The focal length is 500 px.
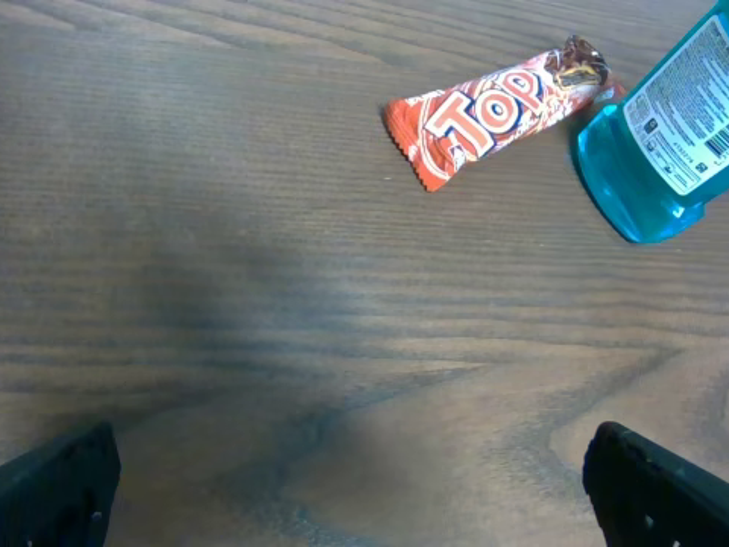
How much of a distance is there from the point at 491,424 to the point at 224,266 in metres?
0.128

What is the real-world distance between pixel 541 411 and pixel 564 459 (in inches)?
0.82

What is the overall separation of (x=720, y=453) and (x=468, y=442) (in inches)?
5.05

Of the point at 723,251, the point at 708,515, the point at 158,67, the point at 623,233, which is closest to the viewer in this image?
the point at 708,515

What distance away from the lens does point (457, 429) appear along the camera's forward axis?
199 millimetres

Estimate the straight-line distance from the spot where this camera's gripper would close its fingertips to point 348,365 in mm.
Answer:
103

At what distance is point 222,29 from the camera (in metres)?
0.262

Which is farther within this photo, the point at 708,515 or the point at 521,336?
the point at 521,336

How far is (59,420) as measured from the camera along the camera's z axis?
0.159 metres

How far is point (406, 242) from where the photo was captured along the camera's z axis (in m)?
0.233

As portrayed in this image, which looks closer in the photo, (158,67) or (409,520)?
(409,520)

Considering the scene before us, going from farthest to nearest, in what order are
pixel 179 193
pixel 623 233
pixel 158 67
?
pixel 623 233
pixel 158 67
pixel 179 193

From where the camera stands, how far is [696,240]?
0.294 meters

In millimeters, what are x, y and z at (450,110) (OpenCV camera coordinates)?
(44, -84, 256)

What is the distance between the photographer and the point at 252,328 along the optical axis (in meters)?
0.193

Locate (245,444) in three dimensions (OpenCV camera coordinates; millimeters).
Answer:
(-42, 61, 173)

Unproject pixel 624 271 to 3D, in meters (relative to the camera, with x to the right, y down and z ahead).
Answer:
(0.138, -0.001, 0.266)

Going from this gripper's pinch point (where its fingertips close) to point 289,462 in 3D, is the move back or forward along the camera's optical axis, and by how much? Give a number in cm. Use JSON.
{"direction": "forward", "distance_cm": 8.0}

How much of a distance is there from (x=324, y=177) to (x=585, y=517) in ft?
0.602

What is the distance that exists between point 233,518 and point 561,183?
0.238 metres

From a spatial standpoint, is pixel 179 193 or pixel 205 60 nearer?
pixel 179 193

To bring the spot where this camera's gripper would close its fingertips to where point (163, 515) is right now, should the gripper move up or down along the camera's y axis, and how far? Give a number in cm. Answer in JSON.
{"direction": "down", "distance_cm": 4.5}

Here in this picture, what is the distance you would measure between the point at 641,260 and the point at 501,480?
0.153 metres

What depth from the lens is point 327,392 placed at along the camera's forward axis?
19.0 cm

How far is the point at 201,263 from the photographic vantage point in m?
0.199

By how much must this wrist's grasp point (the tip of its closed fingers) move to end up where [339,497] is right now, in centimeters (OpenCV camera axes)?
(-0.5, 4.6, 8.0)

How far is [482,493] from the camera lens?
0.625ft
